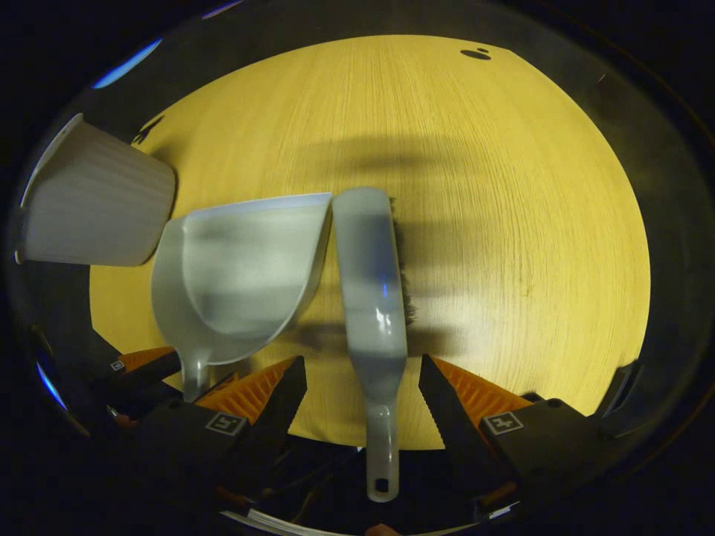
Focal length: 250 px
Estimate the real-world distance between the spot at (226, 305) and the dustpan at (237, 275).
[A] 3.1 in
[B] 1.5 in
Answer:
[B]
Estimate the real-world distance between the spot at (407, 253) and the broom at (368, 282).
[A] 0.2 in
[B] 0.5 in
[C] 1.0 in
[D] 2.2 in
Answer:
[D]
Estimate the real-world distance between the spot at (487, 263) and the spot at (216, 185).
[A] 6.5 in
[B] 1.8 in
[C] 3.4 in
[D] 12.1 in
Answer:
[D]
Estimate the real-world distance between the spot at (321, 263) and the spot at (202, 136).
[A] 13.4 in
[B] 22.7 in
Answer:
[A]
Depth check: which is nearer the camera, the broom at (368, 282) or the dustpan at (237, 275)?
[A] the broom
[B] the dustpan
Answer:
[A]
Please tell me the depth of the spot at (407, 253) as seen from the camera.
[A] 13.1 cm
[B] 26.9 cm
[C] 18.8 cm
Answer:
[C]
